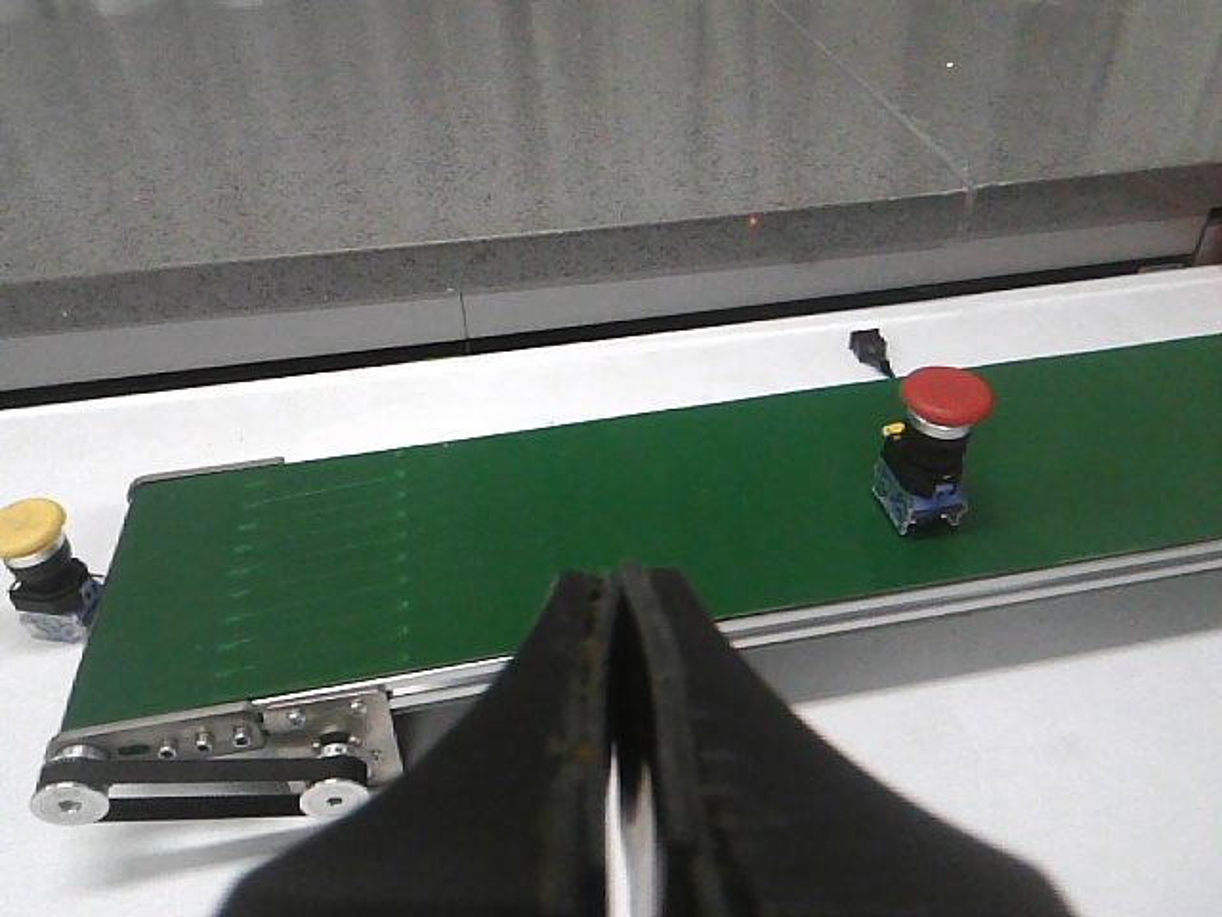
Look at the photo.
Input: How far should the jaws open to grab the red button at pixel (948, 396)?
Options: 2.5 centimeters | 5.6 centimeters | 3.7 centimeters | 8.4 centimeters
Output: 3.7 centimeters
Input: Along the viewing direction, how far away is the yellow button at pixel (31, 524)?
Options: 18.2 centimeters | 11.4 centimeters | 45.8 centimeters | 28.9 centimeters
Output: 45.8 centimeters
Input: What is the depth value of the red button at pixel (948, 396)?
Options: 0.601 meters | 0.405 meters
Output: 0.405 meters
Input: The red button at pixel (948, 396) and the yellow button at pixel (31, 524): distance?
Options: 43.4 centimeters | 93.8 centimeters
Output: 43.4 centimeters
